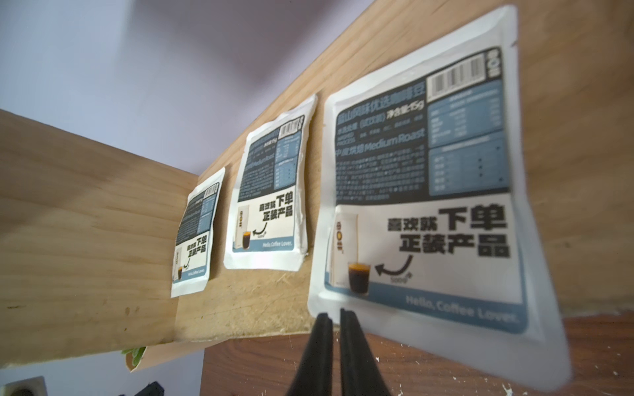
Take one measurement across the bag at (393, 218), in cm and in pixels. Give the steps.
True span: about 9.6 cm
Endpoints: (316, 230), (526, 198)
Apparent span = sqrt((526 - 316)^2 + (230 - 198)^2) = 212 px
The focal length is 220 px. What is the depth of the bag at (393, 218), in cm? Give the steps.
Depth = focal length * true span / apparent span = 220 * 9.6 / 212 = 10.0 cm
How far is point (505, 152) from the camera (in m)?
0.084
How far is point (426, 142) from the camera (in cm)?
10.2
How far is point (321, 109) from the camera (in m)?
0.163
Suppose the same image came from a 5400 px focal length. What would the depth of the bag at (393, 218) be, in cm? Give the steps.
Depth = focal length * true span / apparent span = 5400 * 9.6 / 212 = 244.5 cm
